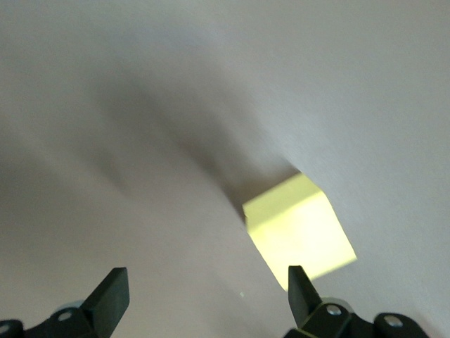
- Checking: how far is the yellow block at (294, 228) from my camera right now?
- 19.7 centimeters
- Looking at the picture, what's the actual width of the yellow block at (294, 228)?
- 6.0 centimeters
